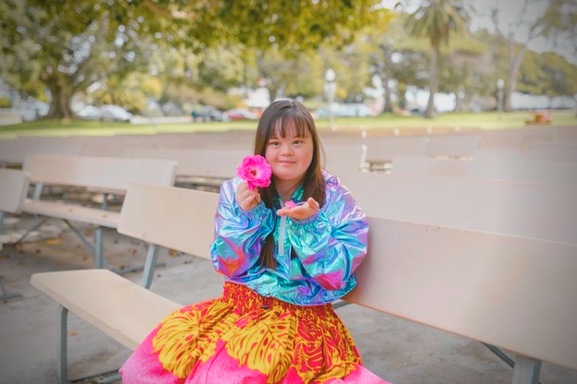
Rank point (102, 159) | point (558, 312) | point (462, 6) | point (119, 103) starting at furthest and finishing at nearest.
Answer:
point (119, 103)
point (462, 6)
point (102, 159)
point (558, 312)

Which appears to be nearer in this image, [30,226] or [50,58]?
[30,226]

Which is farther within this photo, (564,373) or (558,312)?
(564,373)

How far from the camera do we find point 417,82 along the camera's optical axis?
1521 inches

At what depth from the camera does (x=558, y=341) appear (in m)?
1.75

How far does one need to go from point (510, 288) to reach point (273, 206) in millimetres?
913

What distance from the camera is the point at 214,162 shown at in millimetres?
7209

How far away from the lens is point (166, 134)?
1329 cm

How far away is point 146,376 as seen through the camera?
2060mm

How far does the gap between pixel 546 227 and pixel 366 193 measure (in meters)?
1.26

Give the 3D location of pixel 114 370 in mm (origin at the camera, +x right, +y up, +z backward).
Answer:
(-935, -957, -3287)

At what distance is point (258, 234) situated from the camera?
226 cm

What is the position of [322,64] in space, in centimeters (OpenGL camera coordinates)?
(225, 841, -4031)

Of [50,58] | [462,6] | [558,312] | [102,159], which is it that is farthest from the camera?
[50,58]

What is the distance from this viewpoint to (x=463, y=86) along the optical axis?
23938 millimetres

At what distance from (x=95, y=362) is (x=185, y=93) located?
192ft

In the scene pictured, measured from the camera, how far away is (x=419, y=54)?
3661 centimetres

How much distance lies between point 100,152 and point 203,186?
163 cm

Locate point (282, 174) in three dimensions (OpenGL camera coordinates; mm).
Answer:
(-24, 67, -2291)

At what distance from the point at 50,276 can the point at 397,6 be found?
650cm

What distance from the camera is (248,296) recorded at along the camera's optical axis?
2258mm

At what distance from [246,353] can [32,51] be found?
23.6m

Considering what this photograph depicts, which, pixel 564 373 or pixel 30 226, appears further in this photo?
pixel 30 226
